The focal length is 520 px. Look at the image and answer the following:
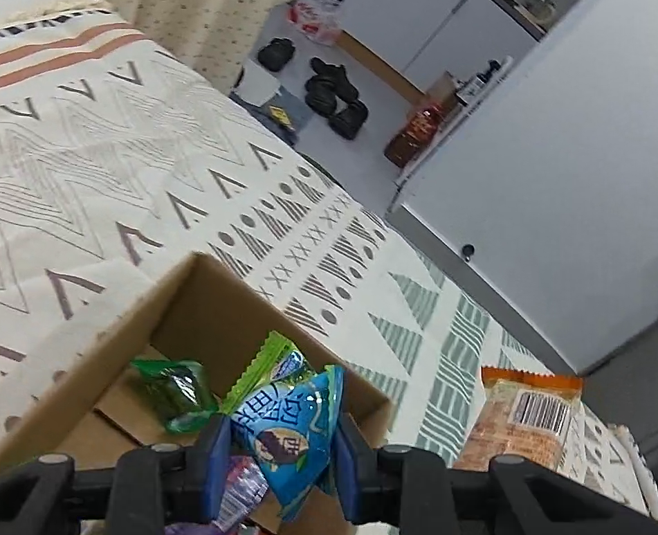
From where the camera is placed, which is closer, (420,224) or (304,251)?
(304,251)

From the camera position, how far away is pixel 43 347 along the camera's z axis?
0.287 metres

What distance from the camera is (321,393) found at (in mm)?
142

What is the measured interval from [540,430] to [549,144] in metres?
1.416

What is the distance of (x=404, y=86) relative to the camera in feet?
8.324

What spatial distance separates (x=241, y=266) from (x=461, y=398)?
266 millimetres

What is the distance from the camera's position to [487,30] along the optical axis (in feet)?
7.480

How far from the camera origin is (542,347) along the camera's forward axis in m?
1.689

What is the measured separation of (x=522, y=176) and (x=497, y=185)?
8.4 cm

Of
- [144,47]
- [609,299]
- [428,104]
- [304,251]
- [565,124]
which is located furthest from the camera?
[428,104]

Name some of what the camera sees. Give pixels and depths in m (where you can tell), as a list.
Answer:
- blue triangular snack packet [287,435]: 0.135 m
- open cardboard box [122,353]
- purple packet [234,488]
- green candy packet [172,387]: 0.286 m

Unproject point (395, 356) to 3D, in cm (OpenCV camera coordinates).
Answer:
(6.7, 8.8, 50.6)

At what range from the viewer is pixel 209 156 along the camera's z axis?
54.0 cm

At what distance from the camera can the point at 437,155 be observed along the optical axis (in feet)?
5.212

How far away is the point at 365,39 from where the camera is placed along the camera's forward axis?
2.505 metres

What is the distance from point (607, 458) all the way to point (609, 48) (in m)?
1.124

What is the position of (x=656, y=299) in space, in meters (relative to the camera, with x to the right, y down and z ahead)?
(1.101, 0.086, 1.472)
